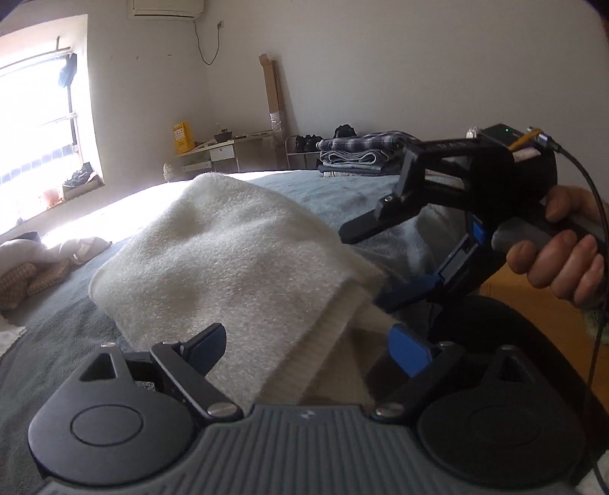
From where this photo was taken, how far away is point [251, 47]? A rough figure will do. 1905 mm.
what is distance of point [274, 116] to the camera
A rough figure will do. 2041 mm.
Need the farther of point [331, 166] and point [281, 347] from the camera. Point [331, 166].
